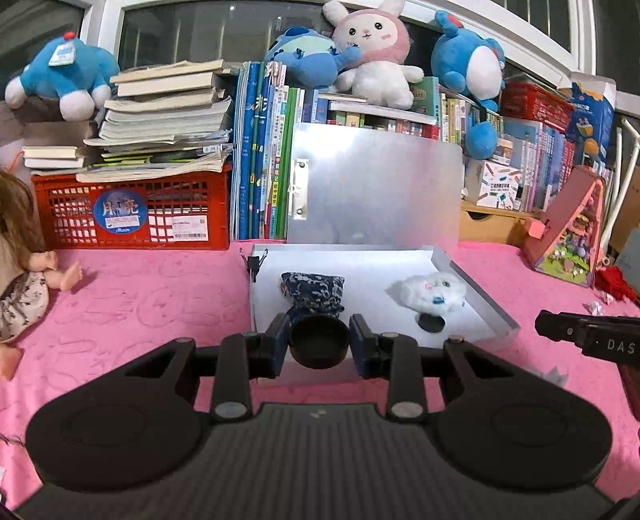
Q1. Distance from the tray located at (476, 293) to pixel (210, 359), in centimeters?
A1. 37.9 cm.

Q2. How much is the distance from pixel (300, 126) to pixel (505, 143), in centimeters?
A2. 43.9 cm.

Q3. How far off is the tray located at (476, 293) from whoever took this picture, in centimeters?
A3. 37.3 cm.

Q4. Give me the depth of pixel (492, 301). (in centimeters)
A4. 33.8 cm.

